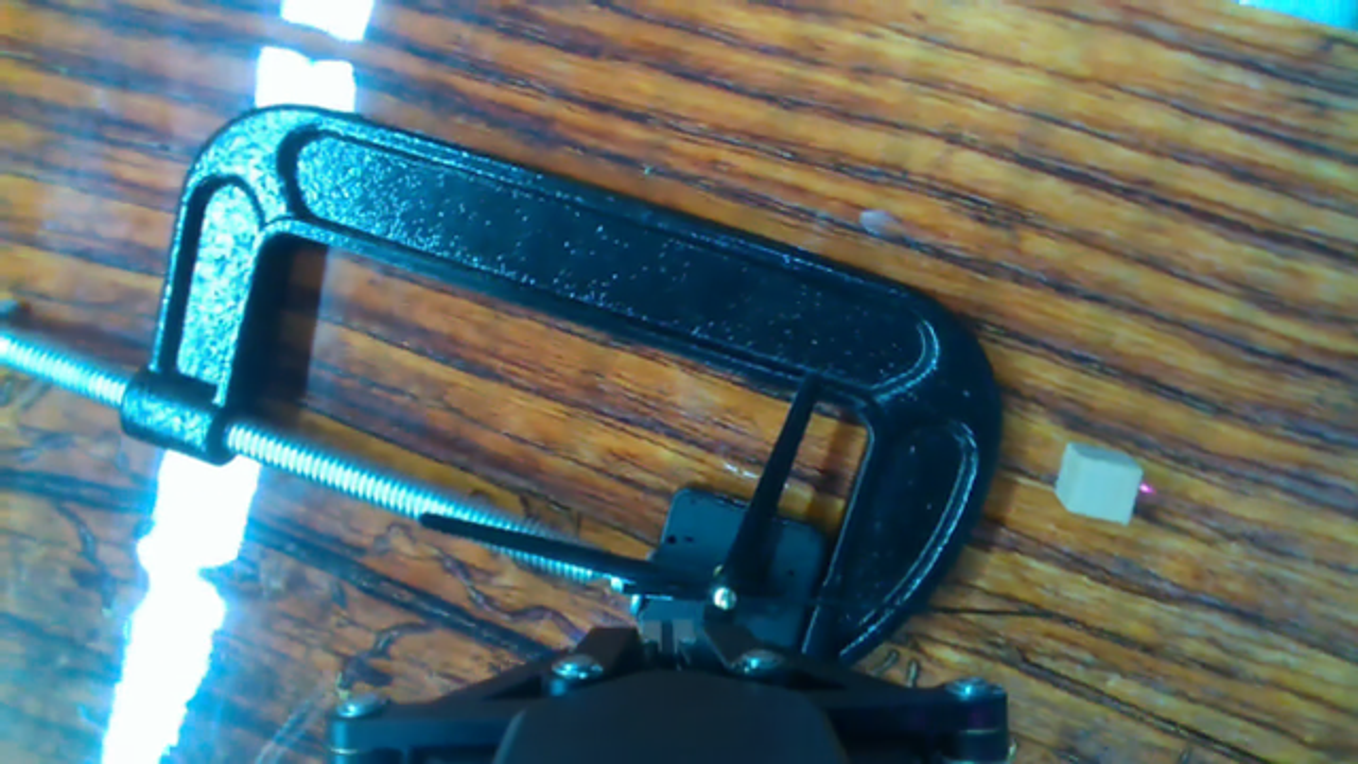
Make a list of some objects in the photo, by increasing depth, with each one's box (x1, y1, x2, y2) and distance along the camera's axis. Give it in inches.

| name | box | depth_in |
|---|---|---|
| small beige cube | [1055, 444, 1144, 524] | 11.9 |
| black metal C-clamp | [102, 108, 1002, 662] | 12.4 |

